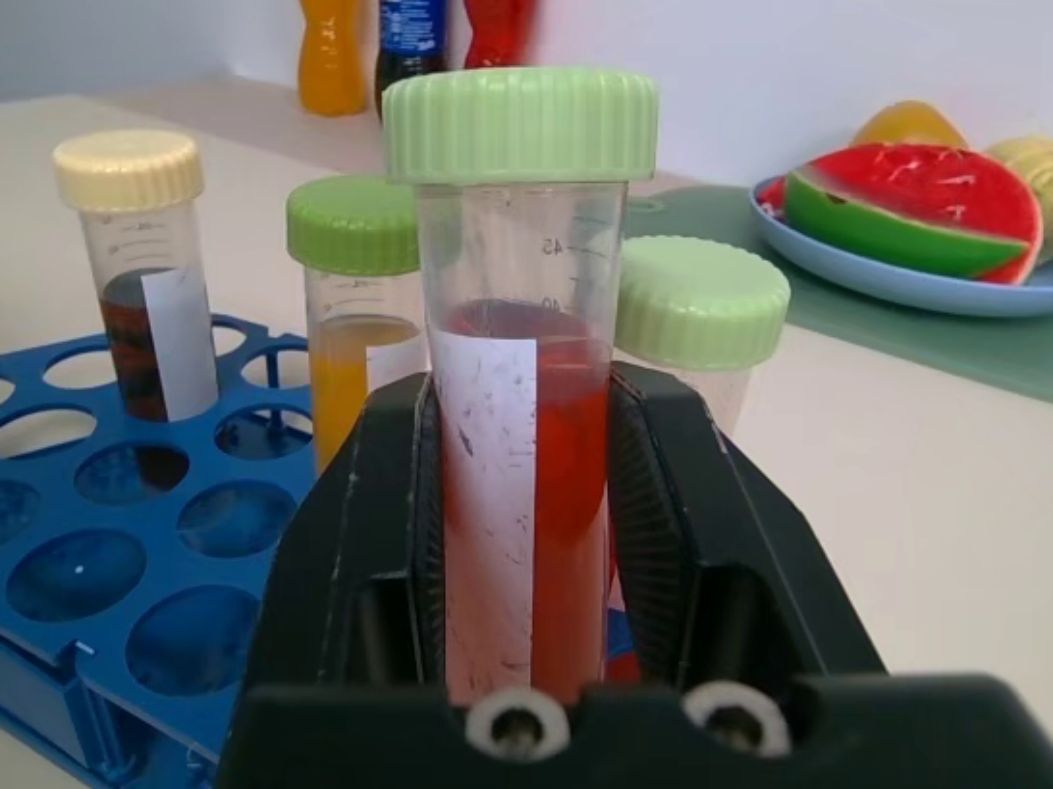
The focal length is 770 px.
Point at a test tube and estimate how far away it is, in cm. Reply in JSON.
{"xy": [135, 182], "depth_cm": 18.4}
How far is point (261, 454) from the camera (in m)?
0.228
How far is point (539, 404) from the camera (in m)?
0.089
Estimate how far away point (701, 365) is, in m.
0.122
